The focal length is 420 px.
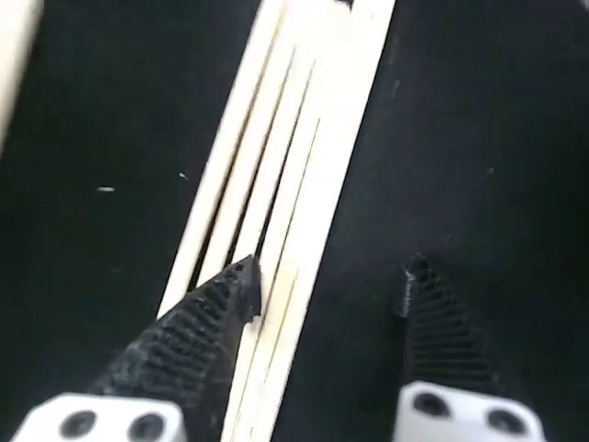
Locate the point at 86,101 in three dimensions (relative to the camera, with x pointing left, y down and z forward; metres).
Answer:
(0.063, -0.036, 0.132)

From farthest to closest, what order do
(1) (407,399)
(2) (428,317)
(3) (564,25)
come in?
(3) (564,25)
(2) (428,317)
(1) (407,399)

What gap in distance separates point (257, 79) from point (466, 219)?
0.260 ft

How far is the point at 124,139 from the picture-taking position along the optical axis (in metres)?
0.13

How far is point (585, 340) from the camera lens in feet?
0.45

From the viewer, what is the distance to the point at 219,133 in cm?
13.2

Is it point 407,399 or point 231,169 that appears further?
point 231,169

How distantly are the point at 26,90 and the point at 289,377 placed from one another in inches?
4.94

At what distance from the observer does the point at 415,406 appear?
0.07 metres

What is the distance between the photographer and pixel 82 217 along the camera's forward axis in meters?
0.14

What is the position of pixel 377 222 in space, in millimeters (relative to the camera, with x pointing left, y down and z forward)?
(-28, 2, 134)

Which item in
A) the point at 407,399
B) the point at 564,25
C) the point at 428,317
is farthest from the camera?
the point at 564,25

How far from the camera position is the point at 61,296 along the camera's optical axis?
0.14 m

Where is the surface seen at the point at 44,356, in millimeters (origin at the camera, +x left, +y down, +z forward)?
(83, 48, 142)

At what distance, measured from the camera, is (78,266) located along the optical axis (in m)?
0.14

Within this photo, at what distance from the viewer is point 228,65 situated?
5.10 inches

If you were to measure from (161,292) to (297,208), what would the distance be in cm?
5.3

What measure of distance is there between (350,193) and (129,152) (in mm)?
72

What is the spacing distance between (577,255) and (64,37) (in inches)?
6.90

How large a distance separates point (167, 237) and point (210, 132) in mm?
37

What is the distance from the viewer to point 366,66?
0.13 meters

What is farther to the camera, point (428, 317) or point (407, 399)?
point (428, 317)
